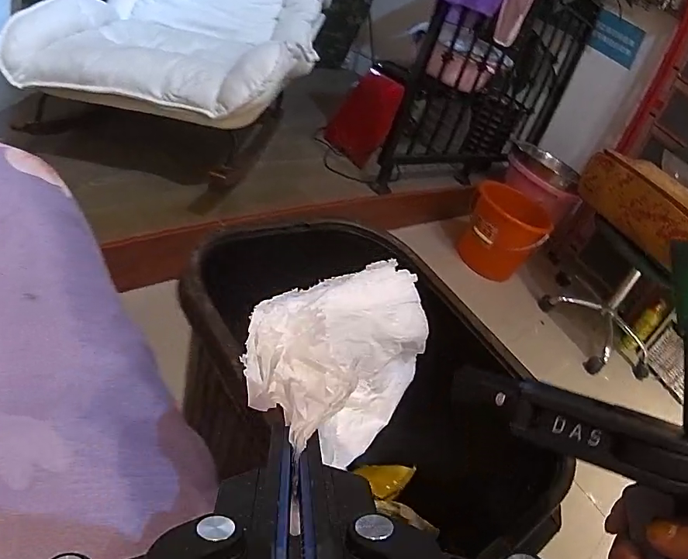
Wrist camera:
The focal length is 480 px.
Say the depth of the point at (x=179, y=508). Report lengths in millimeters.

151

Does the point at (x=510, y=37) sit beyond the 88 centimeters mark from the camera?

yes

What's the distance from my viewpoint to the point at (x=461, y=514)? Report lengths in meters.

0.379

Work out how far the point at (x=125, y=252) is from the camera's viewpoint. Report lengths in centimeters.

99.9

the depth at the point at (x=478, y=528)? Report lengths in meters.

0.355

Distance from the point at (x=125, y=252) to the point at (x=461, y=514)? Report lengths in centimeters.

90.6

